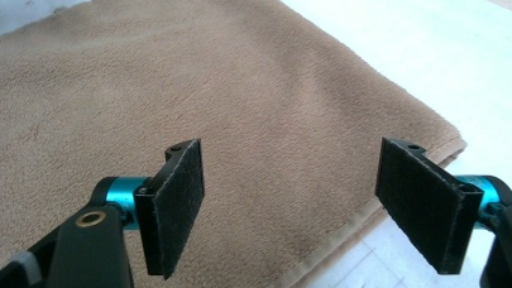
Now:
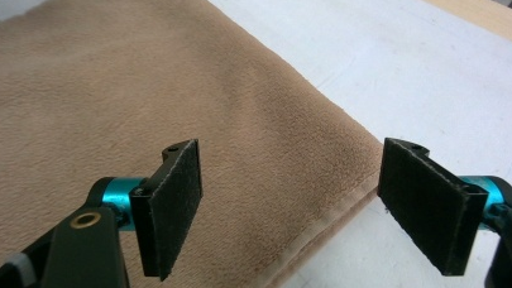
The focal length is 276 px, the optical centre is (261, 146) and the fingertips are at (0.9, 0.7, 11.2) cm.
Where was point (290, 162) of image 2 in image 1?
[353, 136]
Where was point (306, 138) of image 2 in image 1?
[370, 114]
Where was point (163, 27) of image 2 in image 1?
[221, 13]
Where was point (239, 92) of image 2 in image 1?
[299, 72]
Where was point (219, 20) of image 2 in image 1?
[278, 7]
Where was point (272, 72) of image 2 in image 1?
[332, 54]
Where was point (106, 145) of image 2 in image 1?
[173, 116]
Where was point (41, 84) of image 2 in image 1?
[111, 59]
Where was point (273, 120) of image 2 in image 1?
[334, 98]
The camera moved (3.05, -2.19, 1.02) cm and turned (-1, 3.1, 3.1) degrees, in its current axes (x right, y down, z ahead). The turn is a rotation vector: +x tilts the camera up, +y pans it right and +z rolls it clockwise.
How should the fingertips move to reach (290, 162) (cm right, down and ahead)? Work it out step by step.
Same point in image 1: (353, 136)
Lens distortion: small
With the camera's turn undone = (353, 136) rotated by (1, -3.1, -3.1) degrees = (336, 127)
Disparity in x = 336 - 290 = 46 px
Pixels from centre = 336 - 261 = 75 px
Depth = (focal length * move right - pixels from centre * move ahead) / disparity = (276 * 3.05 - 75 * 1.02) / 46 = (841.8 - 76.5) / 46 = 765.3 / 46 = 16.6 cm
Right of the camera = (x - centre x) * depth / focal length = (290 - 261) * 16.6 / 276 = 1.7 cm
Down from the camera = (y - centre y) * depth / focal length = (162 - 146) * 16.6 / 276 = 1.0 cm
From the fingertips = (right, down, depth) - fingertips = (1.7, 1.0, 16.6) - (0.9, 0.7, 11.2) = (0.8, 0.3, 5.4) cm
Between the fingers? no
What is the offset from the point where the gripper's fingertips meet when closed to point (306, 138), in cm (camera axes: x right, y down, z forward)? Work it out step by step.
Same point in image 1: (370, 114)
Lens distortion: small
With the camera's turn undone = (370, 114) rotated by (1, -3.1, -3.1) degrees = (351, 104)
Disparity in x = 351 - 306 = 45 px
Pixels from centre = 351 - 261 = 90 px
Depth = (focal length * move right - pixels from centre * move ahead) / disparity = (276 * 3.05 - 90 * 1.02) / 45 = (841.8 - 91.8) / 45 = 750 / 45 = 16.7 cm
Right of the camera = (x - centre x) * depth / focal length = (306 - 261) * 16.7 / 276 = 2.7 cm
Down from the camera = (y - centre y) * depth / focal length = (138 - 146) * 16.7 / 276 = -0.5 cm
From the fingertips = (right, down, depth) - fingertips = (2.7, -0.5, 16.7) - (0.9, 0.7, 11.2) = (1.8, -1.2, 5.5) cm
Between the fingers? no
